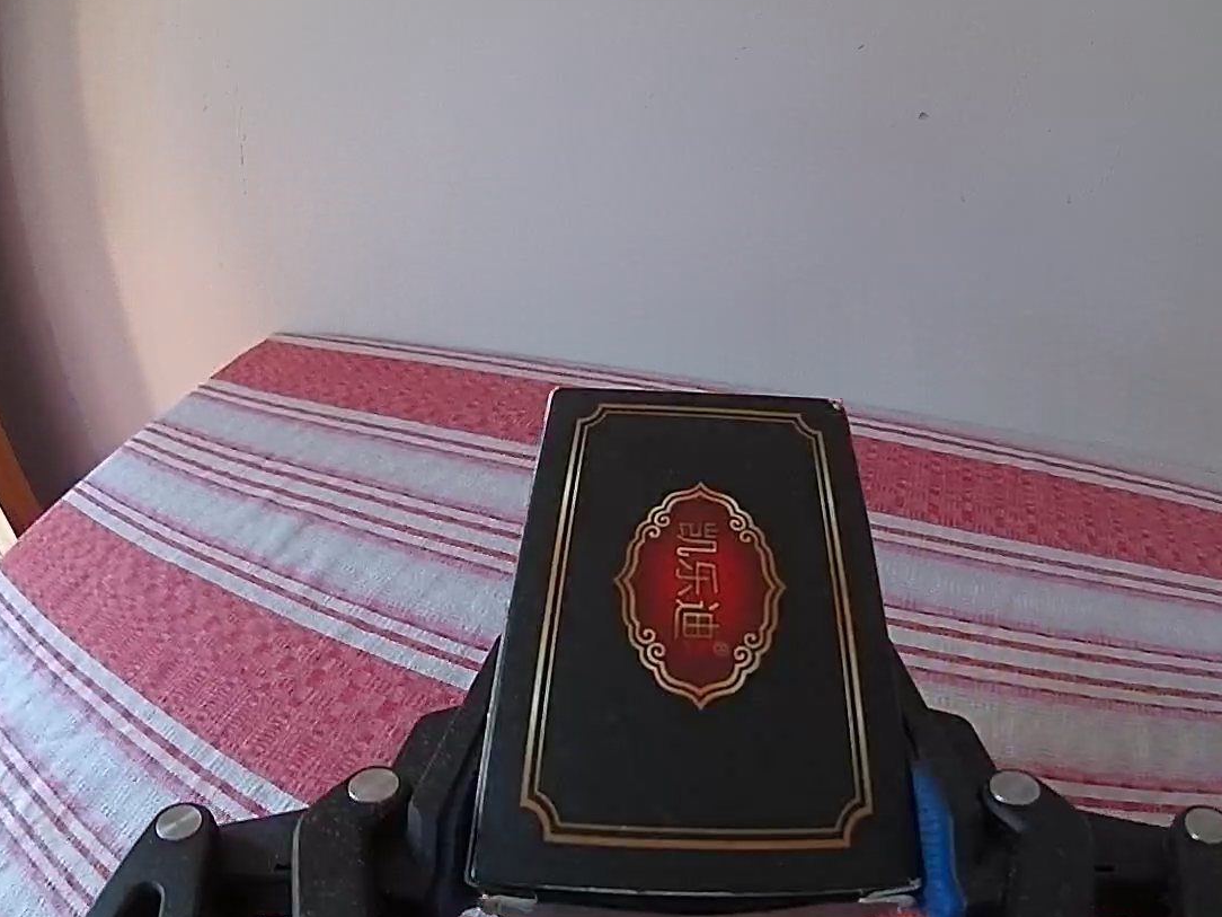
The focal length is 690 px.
### In the real world, how wide is the black box at 696,746? No need to be exact.
0.06 meters

### What is the depth value of the black box at 696,746? No need to be exact.
0.08 meters

